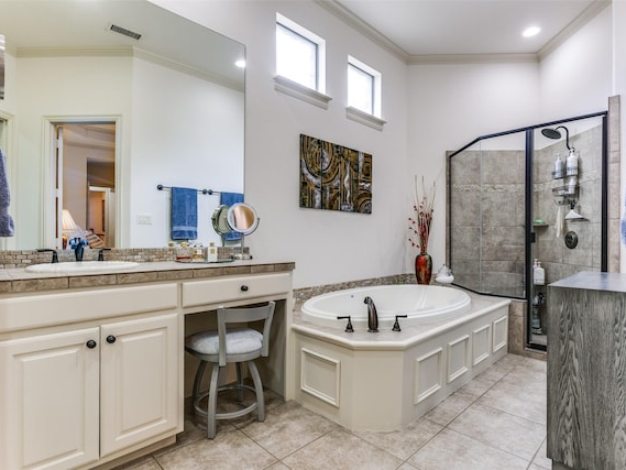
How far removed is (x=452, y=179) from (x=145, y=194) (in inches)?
124

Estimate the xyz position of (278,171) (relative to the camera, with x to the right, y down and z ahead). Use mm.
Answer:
(-264, -499, 2745)

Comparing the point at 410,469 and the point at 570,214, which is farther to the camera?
the point at 570,214

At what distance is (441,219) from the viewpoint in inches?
156

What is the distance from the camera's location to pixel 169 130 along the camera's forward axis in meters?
2.22

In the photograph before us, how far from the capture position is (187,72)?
2297 millimetres

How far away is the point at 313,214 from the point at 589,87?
9.26 ft

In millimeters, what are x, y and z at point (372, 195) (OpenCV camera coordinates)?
(614, -407, 3576)

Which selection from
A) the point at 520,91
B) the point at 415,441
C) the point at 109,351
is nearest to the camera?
the point at 109,351

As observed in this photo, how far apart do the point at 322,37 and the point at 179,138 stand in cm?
166

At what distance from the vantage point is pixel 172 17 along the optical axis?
2.18m

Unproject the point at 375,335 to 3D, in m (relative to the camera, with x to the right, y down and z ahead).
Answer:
(0.38, 0.60, 2.08)

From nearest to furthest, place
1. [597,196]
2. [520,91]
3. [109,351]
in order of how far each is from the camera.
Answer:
1. [109,351]
2. [597,196]
3. [520,91]

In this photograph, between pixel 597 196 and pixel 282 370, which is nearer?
pixel 282 370

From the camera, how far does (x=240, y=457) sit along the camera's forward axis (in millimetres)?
1725

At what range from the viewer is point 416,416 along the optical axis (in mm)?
2054

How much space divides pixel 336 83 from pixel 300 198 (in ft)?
3.84

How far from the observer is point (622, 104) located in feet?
7.97

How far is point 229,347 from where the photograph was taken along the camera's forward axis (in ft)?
6.30

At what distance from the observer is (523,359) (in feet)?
10.2

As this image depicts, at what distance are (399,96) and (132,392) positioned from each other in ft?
12.1

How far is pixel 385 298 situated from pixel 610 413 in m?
2.07
